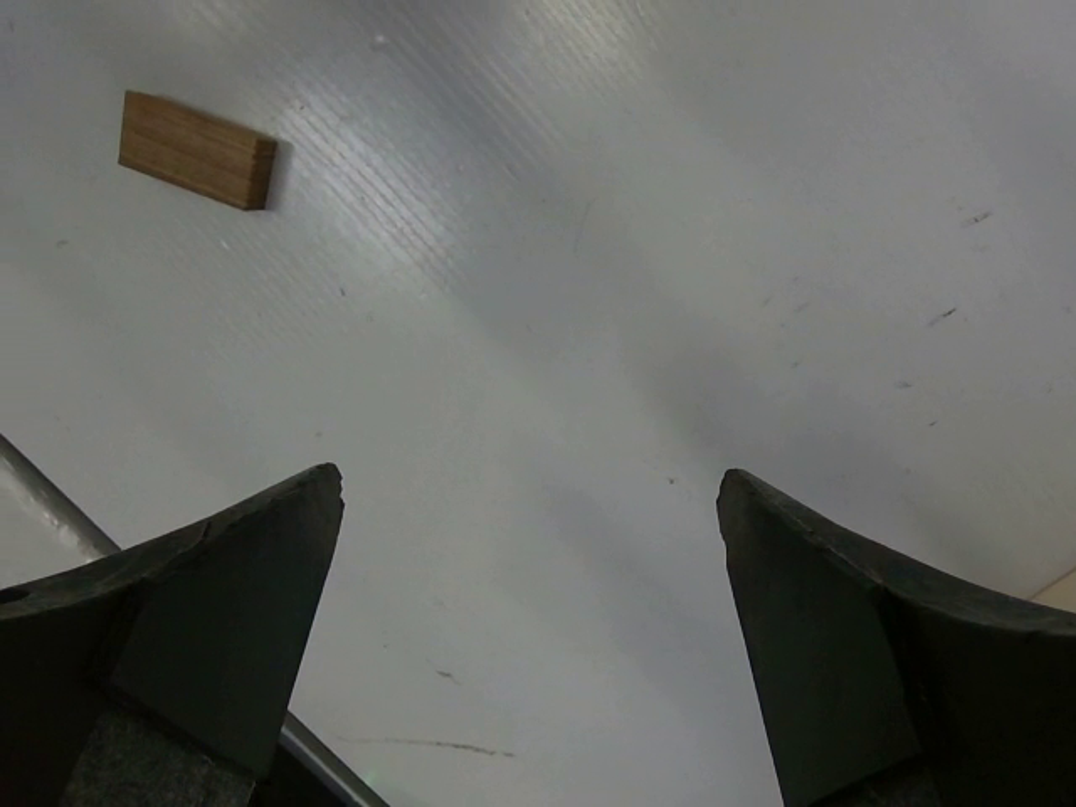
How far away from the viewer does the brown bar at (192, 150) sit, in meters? 0.263m.
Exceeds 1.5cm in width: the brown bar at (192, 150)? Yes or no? Yes
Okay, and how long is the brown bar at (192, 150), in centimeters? Around 6.1cm long.
